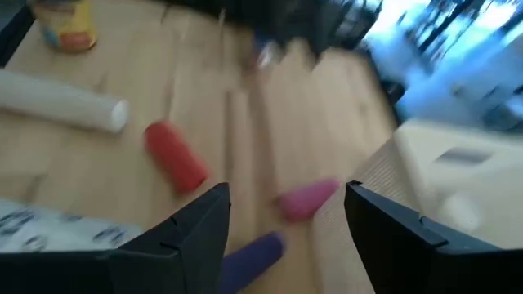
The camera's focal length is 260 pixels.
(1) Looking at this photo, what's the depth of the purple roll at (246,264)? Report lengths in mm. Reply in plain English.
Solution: The purple roll at (246,264) lies at roughly 310 mm from the camera.
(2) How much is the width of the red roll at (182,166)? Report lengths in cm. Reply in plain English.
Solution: Side to side, the width of the red roll at (182,166) is about 4.5 cm.
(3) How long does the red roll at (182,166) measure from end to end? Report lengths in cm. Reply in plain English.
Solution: The estimate for the length of the red roll at (182,166) is 10.9 cm.
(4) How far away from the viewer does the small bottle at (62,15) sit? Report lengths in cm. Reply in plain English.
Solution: The z-distance from the camera to the small bottle at (62,15) is 37.1 cm.
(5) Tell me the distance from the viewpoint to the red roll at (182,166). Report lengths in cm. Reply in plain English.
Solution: The depth of the red roll at (182,166) is 34.7 cm.
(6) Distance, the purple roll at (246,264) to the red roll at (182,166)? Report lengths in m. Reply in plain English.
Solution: The 3D distance between the purple roll at (246,264) and the red roll at (182,166) comes to 0.147 m.
